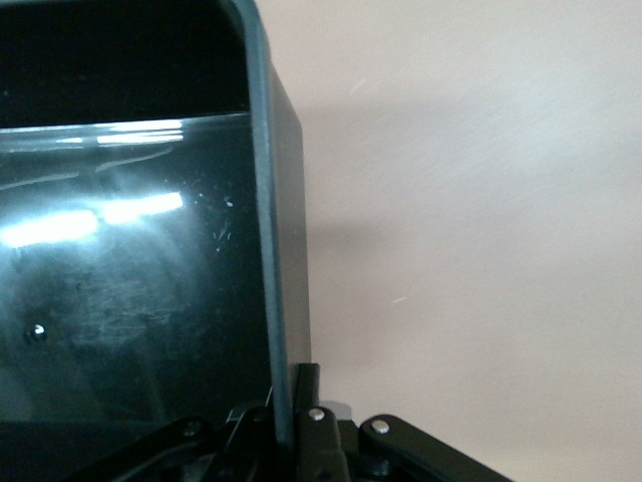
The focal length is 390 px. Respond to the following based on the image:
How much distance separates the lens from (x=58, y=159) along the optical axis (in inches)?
8.51

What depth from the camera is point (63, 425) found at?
241mm

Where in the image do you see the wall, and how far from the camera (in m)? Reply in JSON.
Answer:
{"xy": [268, 231], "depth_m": 0.087}

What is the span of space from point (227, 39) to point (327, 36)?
0.18m

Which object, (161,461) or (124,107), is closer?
(161,461)

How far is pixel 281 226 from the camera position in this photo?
9.2 cm

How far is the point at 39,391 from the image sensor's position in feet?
0.79

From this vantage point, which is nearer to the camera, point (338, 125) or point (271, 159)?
point (271, 159)

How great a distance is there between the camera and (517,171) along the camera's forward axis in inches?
10.44

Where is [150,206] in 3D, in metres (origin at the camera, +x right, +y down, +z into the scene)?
(-0.097, -0.020, 0.217)

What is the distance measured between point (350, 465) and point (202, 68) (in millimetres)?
136

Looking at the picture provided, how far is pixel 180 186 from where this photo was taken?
21.3 cm

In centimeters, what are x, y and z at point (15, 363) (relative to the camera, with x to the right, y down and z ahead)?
(-19.4, 7.6, 24.2)

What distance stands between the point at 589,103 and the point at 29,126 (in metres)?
0.34

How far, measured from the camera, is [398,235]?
0.28m

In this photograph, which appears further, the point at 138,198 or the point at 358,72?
the point at 358,72

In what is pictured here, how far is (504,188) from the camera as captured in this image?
0.27 meters

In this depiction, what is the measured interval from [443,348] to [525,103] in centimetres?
18.0
